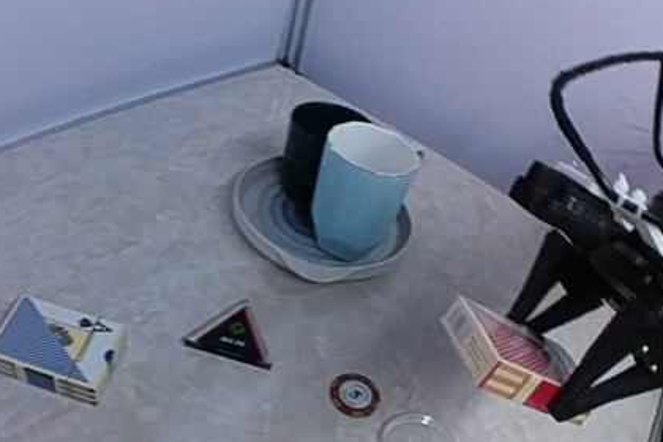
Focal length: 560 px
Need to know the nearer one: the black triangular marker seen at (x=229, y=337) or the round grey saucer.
The black triangular marker

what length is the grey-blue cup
Roughly 125mm

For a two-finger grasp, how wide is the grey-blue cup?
Roughly 75mm

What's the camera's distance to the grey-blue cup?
Roughly 491mm

